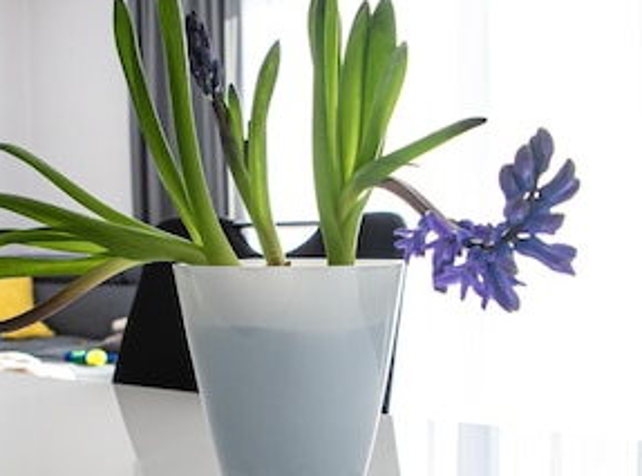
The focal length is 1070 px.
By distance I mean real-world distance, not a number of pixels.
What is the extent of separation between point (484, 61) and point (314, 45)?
4.27 meters

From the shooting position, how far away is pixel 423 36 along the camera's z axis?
487cm

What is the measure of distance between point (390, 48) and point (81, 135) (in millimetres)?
5734

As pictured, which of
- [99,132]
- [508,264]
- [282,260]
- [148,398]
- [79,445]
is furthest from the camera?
[99,132]

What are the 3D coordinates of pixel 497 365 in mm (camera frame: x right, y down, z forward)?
(746, 543, 4589)

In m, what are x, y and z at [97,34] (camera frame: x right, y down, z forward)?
(-1.26, -1.15, 6.01)

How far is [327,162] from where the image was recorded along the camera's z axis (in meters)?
0.56

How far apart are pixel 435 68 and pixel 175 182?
4360mm

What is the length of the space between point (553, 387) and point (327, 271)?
407 centimetres

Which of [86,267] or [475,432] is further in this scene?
[475,432]

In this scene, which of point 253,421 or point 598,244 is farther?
point 598,244

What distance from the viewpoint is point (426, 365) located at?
15.7 ft

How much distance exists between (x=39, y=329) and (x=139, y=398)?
4.35 m

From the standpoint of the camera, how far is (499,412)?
456 cm

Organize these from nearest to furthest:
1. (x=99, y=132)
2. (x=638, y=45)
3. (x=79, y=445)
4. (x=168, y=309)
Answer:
(x=79, y=445), (x=168, y=309), (x=638, y=45), (x=99, y=132)

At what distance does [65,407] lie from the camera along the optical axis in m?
1.02

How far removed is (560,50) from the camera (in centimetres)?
451

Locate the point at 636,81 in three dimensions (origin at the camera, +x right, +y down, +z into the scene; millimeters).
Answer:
(1234, -612, 4329)

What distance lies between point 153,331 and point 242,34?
421cm

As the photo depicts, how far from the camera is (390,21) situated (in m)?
0.55

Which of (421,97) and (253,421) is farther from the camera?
(421,97)

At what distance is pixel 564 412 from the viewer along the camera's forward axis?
174 inches

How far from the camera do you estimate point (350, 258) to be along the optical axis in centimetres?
57
